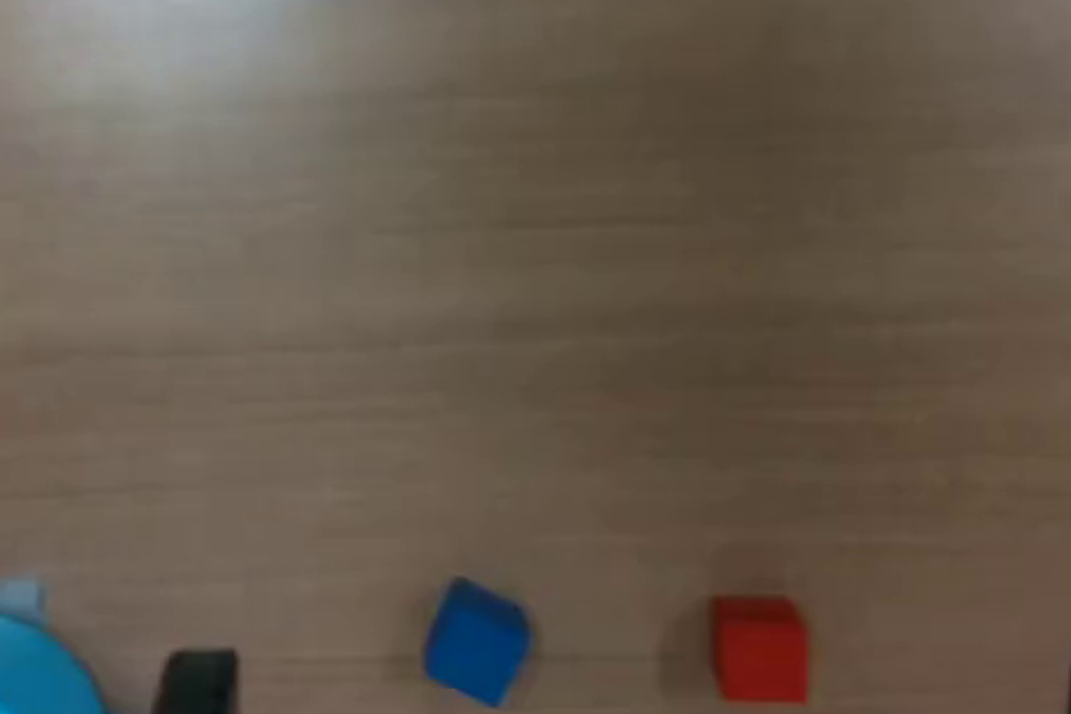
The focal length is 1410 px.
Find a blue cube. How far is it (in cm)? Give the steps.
Position in the image: (481, 629)
Opposite edges: (455, 688), (500, 596)
Apparent size = sqrt((500 - 455)^2 + (688 - 596)^2) = 102 px
True size: about 3.3 cm
Depth = focal length * true size / apparent size = 1410 * 3.3 / 102 = 45.6 cm
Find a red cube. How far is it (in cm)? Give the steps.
Position in the image: (759, 638)
Opposite edges: (760, 599), (760, 701)
Apparent size = 701 - 599 = 102 px
True size: about 3.1 cm
Depth = focal length * true size / apparent size = 1410 * 3.1 / 102 = 42.9 cm
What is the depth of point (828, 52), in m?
0.45
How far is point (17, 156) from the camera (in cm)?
47.3
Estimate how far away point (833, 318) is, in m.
0.46
